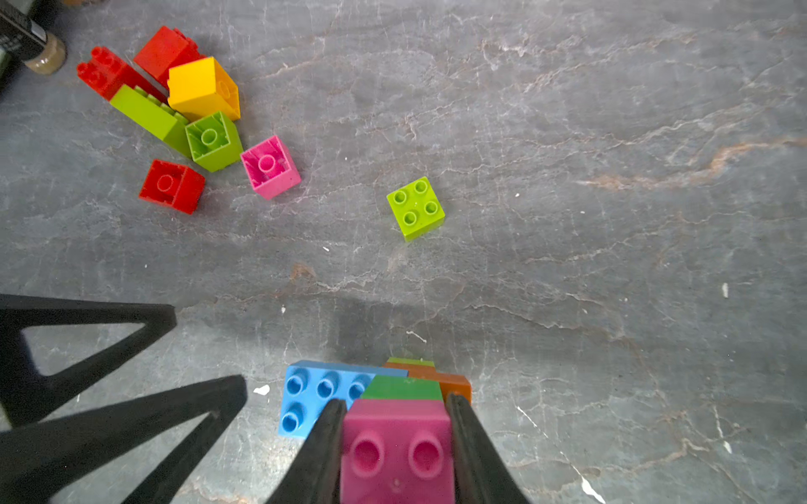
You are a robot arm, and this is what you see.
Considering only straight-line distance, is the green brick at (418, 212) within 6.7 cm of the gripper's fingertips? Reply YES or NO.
NO.
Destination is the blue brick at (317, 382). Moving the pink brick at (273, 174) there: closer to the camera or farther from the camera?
Closer.
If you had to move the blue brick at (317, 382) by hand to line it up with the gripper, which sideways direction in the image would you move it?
Right.
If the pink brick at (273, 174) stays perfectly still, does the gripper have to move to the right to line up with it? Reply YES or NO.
NO.
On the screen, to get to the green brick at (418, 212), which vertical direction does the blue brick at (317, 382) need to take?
Up.
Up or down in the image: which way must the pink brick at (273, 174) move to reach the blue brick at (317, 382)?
Down.
